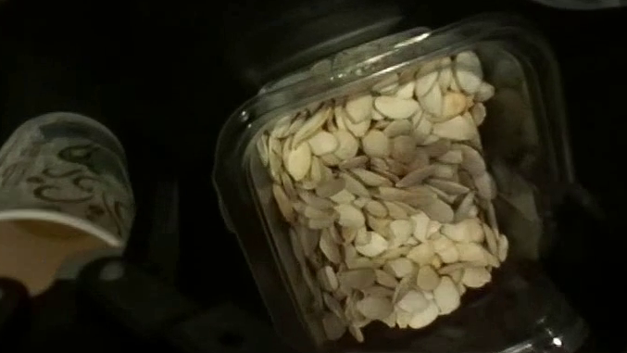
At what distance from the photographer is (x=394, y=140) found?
316mm

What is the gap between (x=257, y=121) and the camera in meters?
0.276

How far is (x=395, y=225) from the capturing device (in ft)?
1.117

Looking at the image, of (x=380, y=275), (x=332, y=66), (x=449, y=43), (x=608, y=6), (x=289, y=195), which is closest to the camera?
(x=608, y=6)

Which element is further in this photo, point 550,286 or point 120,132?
point 550,286

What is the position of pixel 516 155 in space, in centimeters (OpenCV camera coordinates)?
(8.8, -1.0, 31.4)

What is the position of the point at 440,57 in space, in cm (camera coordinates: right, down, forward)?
(5.4, -5.1, 29.9)

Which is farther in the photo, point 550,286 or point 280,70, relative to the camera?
point 550,286

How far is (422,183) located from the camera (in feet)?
1.092

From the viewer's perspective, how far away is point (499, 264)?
36.7cm

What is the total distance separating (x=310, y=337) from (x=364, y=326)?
0.155ft

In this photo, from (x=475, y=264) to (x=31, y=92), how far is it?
23.4cm

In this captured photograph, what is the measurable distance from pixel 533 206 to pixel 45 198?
0.691 ft

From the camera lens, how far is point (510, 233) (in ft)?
1.160

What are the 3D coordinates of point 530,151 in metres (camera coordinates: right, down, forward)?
(0.091, -0.011, 0.303)

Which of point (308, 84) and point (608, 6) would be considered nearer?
point (608, 6)

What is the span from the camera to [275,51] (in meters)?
0.313

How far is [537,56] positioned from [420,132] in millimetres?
68

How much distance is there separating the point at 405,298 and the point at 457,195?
5.9cm

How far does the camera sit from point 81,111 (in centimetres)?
30.4

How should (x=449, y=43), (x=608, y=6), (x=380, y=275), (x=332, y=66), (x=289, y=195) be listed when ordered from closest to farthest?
(x=608, y=6) < (x=449, y=43) < (x=332, y=66) < (x=289, y=195) < (x=380, y=275)

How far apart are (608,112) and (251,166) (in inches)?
8.00

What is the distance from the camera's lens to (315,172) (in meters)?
0.305
